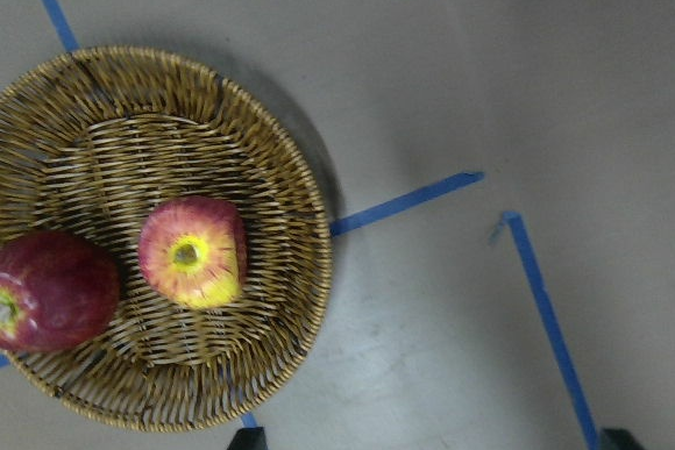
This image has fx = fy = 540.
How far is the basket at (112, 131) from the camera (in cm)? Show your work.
Physical size ≈ 24.9 cm
Edge pixels: (165, 52), (165, 430)
Size in pixels = 430 - 52 = 378 px
Depth = focal length · physical size / size in pixels = 540 · 24.9 / 378 = 35.6 cm
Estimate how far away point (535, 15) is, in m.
0.339
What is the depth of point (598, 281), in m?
0.378
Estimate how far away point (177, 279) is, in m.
0.334
